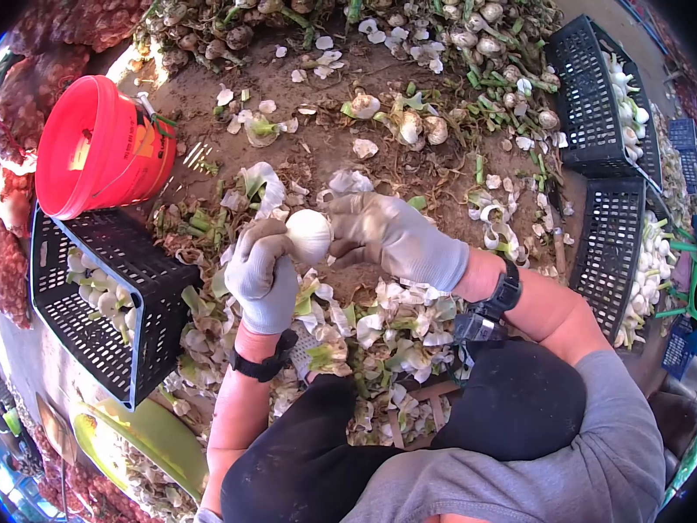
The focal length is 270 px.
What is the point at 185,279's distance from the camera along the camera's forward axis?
41.5cm

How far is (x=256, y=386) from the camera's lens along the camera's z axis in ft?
0.890

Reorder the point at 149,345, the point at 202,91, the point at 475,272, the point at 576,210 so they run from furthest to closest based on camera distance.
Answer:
the point at 576,210 > the point at 202,91 > the point at 149,345 > the point at 475,272

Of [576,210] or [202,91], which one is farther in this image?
[576,210]

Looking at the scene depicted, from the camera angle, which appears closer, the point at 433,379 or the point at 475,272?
the point at 475,272

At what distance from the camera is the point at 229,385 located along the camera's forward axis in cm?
27.3

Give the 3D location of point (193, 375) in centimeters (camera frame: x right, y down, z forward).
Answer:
(-35.6, 26.1, 50.0)

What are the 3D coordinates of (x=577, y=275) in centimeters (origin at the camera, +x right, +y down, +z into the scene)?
(59.8, 2.9, 50.3)

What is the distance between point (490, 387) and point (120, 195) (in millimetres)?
610

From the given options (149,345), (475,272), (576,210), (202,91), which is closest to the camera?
(475,272)

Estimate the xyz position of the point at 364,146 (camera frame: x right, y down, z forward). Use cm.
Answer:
(3.1, -21.7, 47.5)

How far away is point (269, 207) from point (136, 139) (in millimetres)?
284

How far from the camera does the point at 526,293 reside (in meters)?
0.252

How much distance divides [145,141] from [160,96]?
0.654ft

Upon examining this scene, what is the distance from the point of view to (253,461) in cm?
16.0

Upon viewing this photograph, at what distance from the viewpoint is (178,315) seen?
456 millimetres

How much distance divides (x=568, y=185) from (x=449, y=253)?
556 mm

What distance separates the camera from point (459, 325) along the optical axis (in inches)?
10.89

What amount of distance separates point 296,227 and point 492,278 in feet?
0.708

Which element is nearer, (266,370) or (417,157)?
(266,370)

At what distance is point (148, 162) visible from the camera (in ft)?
1.193

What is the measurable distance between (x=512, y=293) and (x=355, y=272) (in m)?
0.324

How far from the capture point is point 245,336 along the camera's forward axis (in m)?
0.273
